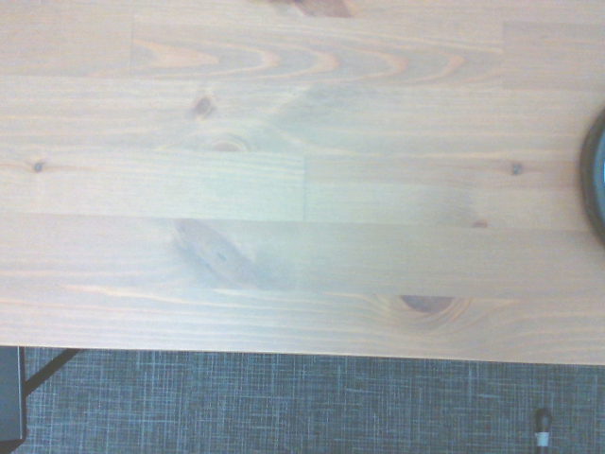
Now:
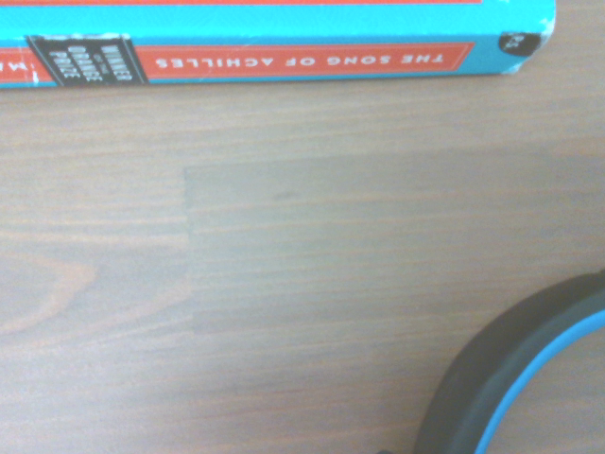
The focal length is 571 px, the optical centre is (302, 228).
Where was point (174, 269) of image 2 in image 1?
[495, 62]
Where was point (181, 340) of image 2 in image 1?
[496, 91]
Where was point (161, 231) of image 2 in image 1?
[491, 46]
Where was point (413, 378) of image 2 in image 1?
[591, 118]
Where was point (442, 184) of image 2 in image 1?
out of view
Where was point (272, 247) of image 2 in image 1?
[537, 57]
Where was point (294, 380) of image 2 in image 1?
[541, 113]
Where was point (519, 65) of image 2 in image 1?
out of view
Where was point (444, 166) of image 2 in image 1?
out of view
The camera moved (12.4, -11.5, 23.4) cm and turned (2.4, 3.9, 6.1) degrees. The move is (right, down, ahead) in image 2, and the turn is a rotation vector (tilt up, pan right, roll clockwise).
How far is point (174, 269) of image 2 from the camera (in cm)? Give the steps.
In image 1: (495, 62)
Lens distortion: small
With the camera's turn undone = (495, 62) rotated by (-2.4, -3.9, -6.1) degrees = (434, 74)
Disparity in x = 434 - 174 = 260 px
Pixels from centre = 434 - 302 = 132 px
Depth = (focal length · move right - pixels from centre · move ahead) / disparity = (571 · 12.4 - 132 · 23.4) / 260 = (7080.4 - 3088.8) / 260 = 3991.6 / 260 = 15.4 cm
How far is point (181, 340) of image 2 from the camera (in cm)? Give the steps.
In image 1: (496, 91)
Lens distortion: small
With the camera's turn undone = (496, 91) rotated by (-2.4, -3.9, -6.1) degrees = (438, 101)
Disparity in x = 438 - 181 = 257 px
Pixels from centre = 438 - 302 = 136 px
Depth = (focal length · move right - pixels from centre · move ahead) / disparity = (571 · 12.4 - 136 · 23.4) / 257 = (7080.4 - 3182.4) / 257 = 3898 / 257 = 15.2 cm
